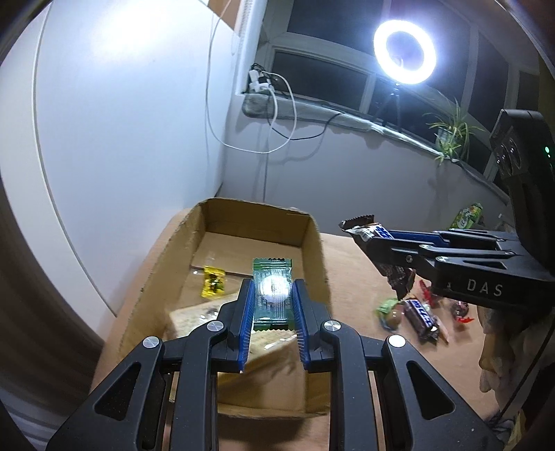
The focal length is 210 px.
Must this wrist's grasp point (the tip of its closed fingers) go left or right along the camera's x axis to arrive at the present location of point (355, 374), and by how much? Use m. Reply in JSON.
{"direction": "right", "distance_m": 0.026}

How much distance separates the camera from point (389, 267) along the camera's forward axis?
0.139m

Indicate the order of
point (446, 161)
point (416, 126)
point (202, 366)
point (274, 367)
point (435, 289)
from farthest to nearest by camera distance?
1. point (416, 126)
2. point (446, 161)
3. point (274, 367)
4. point (435, 289)
5. point (202, 366)

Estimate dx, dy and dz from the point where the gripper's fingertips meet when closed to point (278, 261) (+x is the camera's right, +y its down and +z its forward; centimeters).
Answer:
(0.4, -1.5, 0.4)

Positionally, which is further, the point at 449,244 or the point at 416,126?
the point at 416,126

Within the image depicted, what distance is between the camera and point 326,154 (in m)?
0.678

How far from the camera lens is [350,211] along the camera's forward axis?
2.620 ft

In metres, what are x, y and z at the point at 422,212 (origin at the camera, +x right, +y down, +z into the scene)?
(0.664, -0.081, 0.779)

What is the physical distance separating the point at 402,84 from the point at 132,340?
38.37 inches

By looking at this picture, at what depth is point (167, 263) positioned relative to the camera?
0.683 ft

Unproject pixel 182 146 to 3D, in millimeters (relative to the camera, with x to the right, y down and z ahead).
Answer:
(-165, -152, 340)

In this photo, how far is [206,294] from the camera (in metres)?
0.229

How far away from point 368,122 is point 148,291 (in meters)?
0.734

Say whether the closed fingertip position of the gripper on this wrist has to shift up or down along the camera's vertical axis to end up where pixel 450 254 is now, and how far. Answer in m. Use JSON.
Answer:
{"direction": "up", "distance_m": 0.021}

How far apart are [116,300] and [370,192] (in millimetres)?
817

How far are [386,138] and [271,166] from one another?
1.384ft

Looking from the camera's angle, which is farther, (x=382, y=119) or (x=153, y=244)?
(x=382, y=119)

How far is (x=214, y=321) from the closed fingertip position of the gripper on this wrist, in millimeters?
56

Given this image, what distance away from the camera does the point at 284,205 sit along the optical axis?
0.802 meters

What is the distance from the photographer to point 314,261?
0.858 ft

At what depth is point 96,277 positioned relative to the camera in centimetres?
16.1

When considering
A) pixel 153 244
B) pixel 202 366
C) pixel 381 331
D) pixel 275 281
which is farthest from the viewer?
pixel 153 244

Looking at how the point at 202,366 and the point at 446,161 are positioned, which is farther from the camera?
the point at 446,161

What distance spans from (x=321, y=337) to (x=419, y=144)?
2.754 feet

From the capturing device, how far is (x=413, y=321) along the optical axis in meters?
0.240

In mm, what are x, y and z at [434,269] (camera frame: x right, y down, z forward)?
(81, 20, 84)

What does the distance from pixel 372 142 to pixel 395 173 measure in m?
0.157
